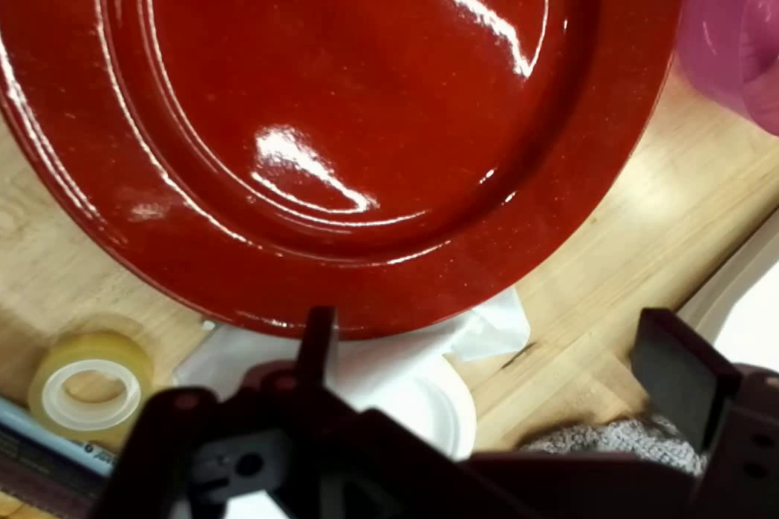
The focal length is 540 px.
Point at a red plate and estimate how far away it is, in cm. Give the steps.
Position in the image: (357, 111)
Edges: (34, 169), (621, 169)
Size in the image = 621 − 34 = 587 px
Real size ≈ 23.2 cm
Depth = focal length × real size ÷ size in the image = 540 × 23.2 ÷ 587 = 21.3 cm
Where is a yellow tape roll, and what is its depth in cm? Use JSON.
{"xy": [90, 382], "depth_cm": 22.2}
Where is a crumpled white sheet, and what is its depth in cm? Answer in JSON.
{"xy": [487, 327], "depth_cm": 26.4}
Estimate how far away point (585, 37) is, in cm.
23.1
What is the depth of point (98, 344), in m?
0.218
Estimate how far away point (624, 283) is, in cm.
33.0
